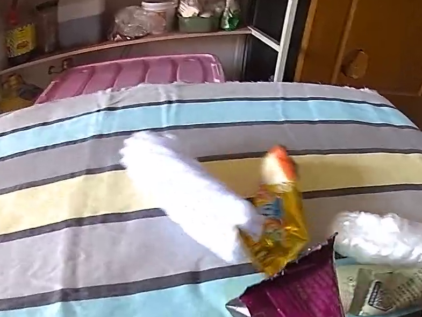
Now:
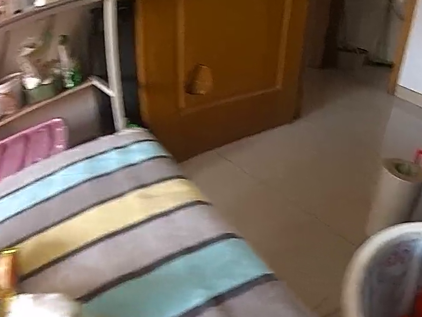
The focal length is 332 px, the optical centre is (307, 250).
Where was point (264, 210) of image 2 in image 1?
hidden
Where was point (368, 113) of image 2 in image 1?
out of view
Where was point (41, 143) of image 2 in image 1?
[195, 73]
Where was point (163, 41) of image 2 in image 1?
[333, 16]
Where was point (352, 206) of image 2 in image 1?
out of view
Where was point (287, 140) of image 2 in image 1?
hidden
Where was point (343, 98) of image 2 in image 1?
out of view
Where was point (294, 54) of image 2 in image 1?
out of view
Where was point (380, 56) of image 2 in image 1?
out of view
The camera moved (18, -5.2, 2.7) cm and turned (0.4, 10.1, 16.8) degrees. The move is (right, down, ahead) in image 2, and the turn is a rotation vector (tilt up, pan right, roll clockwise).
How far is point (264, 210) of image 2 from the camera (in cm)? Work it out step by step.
In image 1: hidden, so can't triangulate
Depth by eye: about 108.6 cm
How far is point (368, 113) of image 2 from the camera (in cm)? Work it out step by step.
In image 1: out of view, so can't triangulate
Depth by eye: about 188.6 cm
